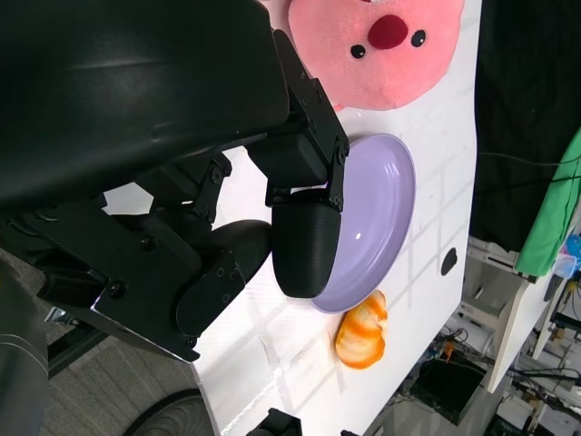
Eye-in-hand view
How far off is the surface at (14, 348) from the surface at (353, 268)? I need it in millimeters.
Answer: 375 mm
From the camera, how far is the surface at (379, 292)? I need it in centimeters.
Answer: 50.0 cm
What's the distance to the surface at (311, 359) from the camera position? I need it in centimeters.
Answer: 45.1 cm
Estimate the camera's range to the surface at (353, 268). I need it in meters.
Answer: 0.444 m
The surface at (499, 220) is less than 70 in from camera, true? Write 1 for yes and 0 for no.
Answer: 1
